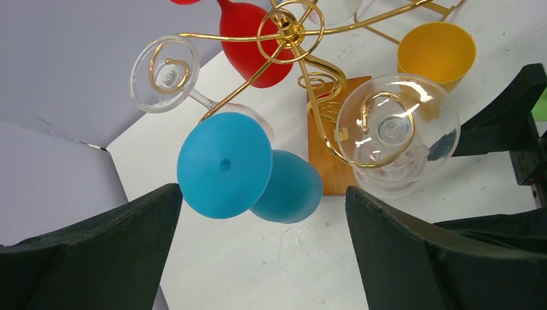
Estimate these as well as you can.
depth at point <57, 55>:
48.7 cm.
depth at point <383, 101>:
17.8 cm.
depth at point <368, 173>:
17.8 cm.
depth at point <545, 223>:
18.5 cm.
